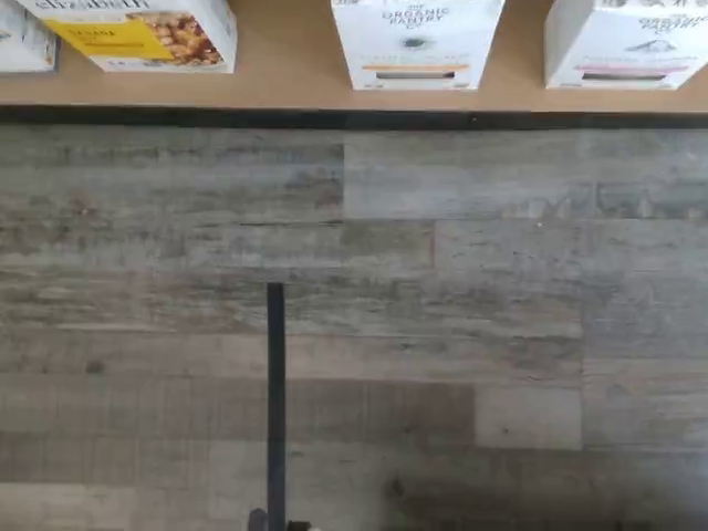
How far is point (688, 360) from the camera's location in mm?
679

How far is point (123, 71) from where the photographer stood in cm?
65.3

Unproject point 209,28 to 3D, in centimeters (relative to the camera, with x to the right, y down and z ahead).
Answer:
(-13.0, -21.1, 56.9)

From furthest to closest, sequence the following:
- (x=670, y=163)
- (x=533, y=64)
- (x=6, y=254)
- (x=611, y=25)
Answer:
1. (x=6, y=254)
2. (x=670, y=163)
3. (x=533, y=64)
4. (x=611, y=25)

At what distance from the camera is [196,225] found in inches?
28.66

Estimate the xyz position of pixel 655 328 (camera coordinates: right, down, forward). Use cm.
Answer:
(29.7, 5.1, 68.3)

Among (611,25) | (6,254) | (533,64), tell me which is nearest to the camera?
(611,25)

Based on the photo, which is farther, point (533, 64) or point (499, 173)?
point (499, 173)

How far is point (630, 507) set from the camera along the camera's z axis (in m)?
0.675

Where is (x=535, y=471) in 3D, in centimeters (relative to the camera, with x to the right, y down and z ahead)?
(17.6, 19.8, 68.4)

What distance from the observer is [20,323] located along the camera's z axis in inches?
29.10

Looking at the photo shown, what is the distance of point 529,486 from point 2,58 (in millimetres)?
665

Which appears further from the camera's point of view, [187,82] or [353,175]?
[353,175]

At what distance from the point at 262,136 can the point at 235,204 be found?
0.262 feet

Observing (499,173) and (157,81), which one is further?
(499,173)

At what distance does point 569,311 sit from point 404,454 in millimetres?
226

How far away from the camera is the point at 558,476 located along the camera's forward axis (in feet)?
2.238

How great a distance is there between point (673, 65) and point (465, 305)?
0.955 ft

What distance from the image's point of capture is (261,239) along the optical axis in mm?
721

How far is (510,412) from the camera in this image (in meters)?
0.689

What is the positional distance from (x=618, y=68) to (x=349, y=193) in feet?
0.946

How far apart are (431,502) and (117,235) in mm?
442

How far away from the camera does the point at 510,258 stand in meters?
0.699
